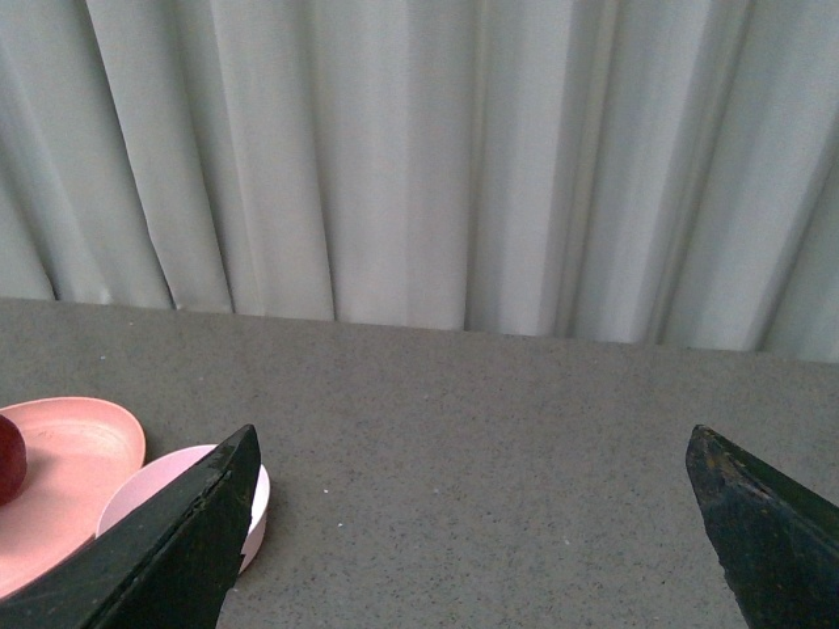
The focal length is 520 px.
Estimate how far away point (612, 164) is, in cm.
59.5
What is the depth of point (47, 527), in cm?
42.1
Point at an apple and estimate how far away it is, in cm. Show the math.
Pixel: (8, 459)
Edges: (13, 422), (13, 498)
Size in the image = 498 - 422 = 76 px
True size: about 6.5 cm
Distance = focal length * true size / size in the image = 520 * 6.5 / 76 = 44.5 cm
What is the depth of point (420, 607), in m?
0.37
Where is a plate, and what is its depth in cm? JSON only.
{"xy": [66, 459], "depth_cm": 48.3}
